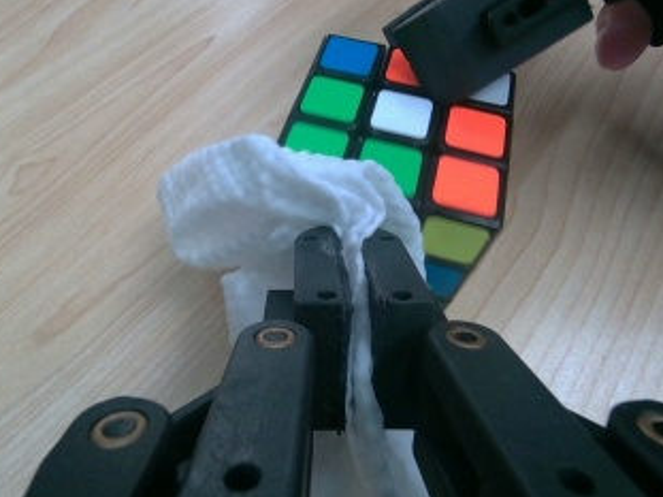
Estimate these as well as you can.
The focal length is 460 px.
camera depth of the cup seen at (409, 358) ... not in the image
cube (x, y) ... (425, 154)
